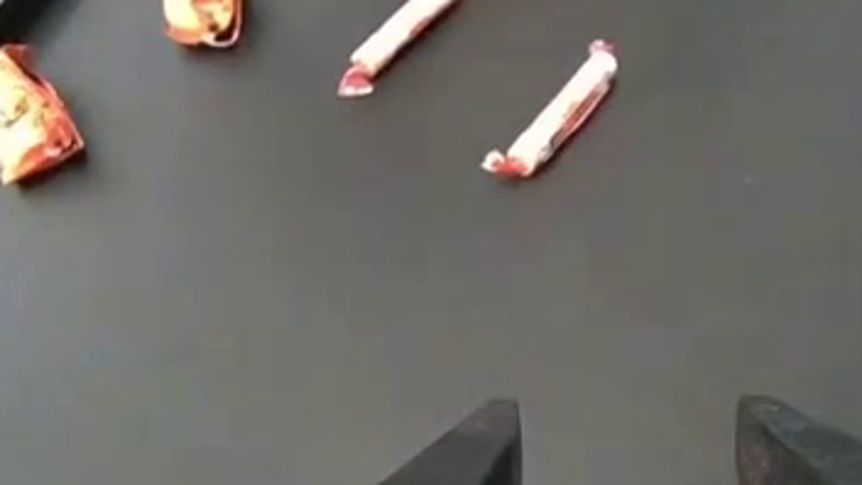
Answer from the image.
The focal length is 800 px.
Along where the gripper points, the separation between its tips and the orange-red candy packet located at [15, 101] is 26.0 cm.
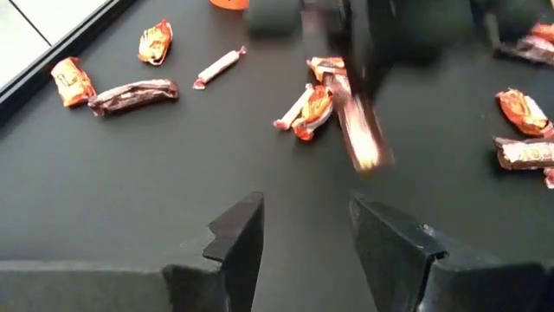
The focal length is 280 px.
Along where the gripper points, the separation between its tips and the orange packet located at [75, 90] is 24.1 cm.
